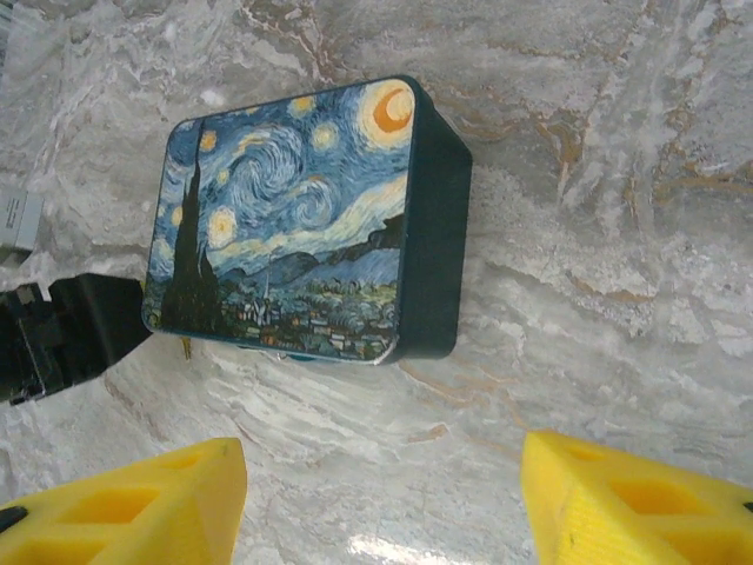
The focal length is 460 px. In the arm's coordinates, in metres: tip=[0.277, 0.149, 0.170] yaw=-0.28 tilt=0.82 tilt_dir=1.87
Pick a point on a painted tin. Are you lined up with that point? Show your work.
Painted tin: at (295, 225)
Spot straight below the gripper: (543, 412)
Error right in the image ≈ -0.091 m
Error up in the image ≈ 0.090 m
Image right, in the arm's axes = (cos(yaw), sin(yaw)) = (cos(-0.28), sin(-0.28)) = (0.961, -0.276)
Image up, in the arm's axes = (-sin(yaw), cos(yaw)) = (0.276, 0.961)
Move = error right × image right + error up × image up = -0.091 × (0.961, -0.276) + 0.090 × (0.276, 0.961) = (-0.063, 0.112) m
Target = tip + move = (0.277, 0.149) + (-0.063, 0.112) = (0.214, 0.261) m
Length of the move = √((-0.063)² + 0.112²) = 0.129 m
Lined up (within 0.02 m)? 0.129 ≥ 0.02, so no
